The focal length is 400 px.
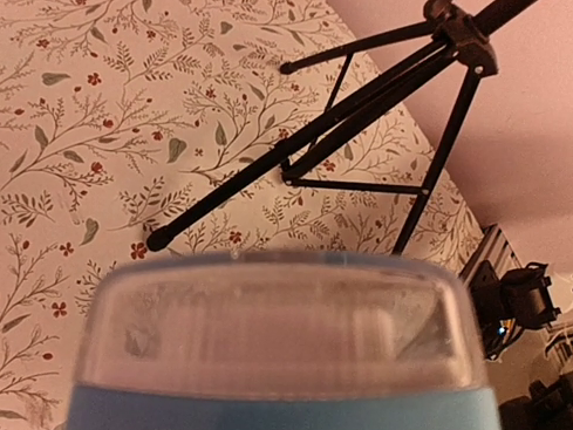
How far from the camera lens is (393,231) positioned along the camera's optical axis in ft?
1.804

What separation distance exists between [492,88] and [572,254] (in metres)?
0.363

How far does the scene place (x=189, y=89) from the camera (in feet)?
1.488

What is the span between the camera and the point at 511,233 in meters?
0.717

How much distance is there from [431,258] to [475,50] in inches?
15.14

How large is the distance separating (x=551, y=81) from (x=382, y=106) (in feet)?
1.394

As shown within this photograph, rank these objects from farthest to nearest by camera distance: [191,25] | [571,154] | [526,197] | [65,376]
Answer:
[526,197]
[571,154]
[191,25]
[65,376]

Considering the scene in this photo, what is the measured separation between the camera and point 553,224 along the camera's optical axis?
647 millimetres

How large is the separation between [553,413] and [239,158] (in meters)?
0.392

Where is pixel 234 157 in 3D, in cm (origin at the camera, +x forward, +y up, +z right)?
(45.4, 6.6, -5.9)

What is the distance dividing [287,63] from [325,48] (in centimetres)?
12.6

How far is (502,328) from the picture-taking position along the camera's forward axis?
0.592m

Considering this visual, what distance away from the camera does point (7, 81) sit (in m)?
0.333

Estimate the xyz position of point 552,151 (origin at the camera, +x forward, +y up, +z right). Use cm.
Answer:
(59.0, 11.2, 46.7)

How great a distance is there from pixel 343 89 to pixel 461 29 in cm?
37.3

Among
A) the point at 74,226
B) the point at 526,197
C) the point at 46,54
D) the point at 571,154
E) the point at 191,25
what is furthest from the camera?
the point at 526,197

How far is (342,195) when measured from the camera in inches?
20.61

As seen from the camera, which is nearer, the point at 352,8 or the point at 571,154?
the point at 571,154

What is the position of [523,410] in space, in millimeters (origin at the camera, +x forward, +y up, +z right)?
(166, -102, 123)

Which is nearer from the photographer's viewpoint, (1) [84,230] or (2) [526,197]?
(1) [84,230]

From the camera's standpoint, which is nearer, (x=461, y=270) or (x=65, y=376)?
(x=65, y=376)

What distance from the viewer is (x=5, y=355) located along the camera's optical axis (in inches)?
10.21

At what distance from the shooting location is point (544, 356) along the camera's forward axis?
0.679 metres
